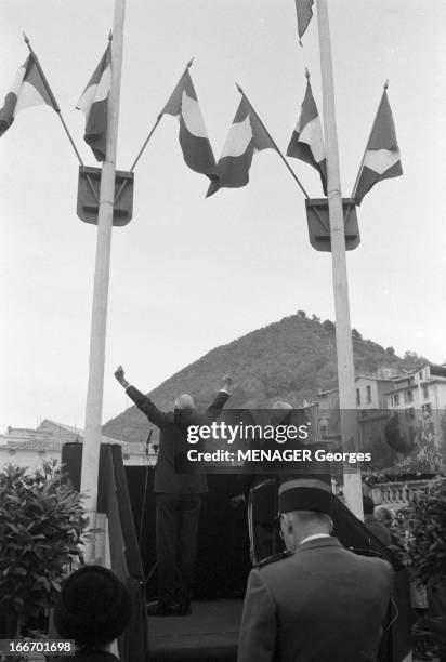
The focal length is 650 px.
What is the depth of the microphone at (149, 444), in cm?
552.3
